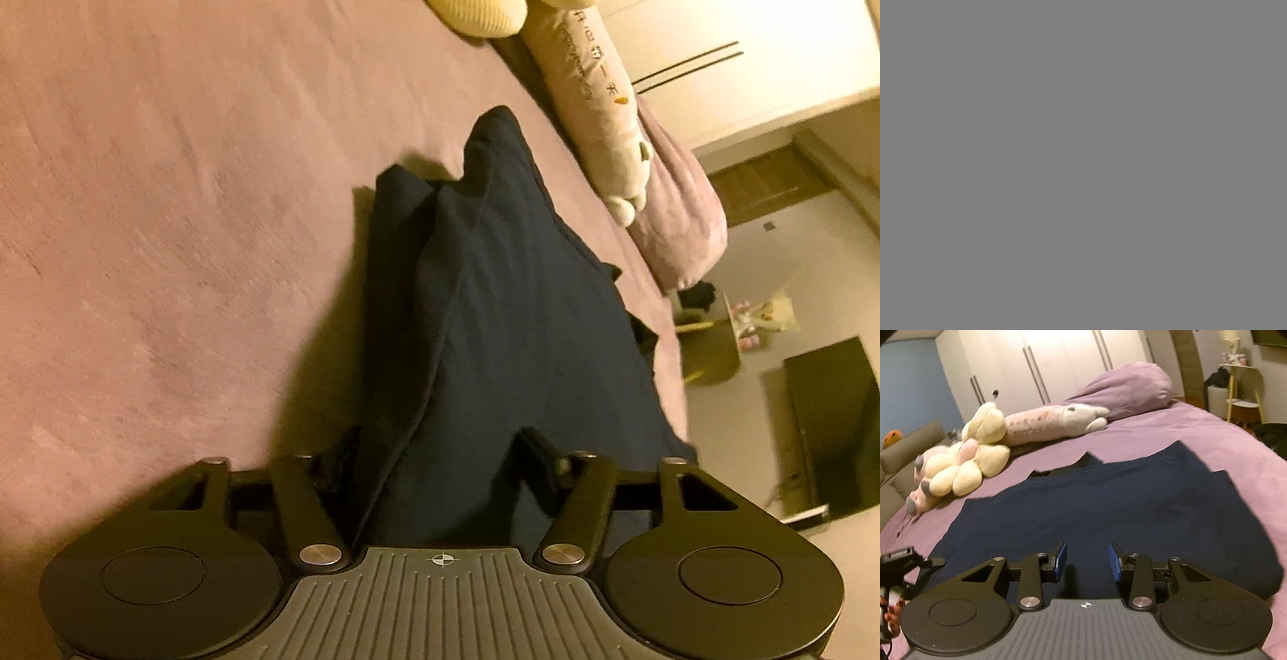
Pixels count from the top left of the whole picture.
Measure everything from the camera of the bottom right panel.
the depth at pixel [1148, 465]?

Approximately 30.6 centimetres.

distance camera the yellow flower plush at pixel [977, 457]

Somewhere near 72.8 centimetres.

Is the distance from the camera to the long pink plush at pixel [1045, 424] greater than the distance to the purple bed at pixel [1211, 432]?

Yes

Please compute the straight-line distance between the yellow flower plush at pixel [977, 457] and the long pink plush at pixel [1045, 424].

approx 34.4 centimetres

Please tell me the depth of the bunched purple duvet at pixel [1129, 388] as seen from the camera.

Maybe 70.6 centimetres.

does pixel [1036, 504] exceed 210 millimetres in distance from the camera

Yes

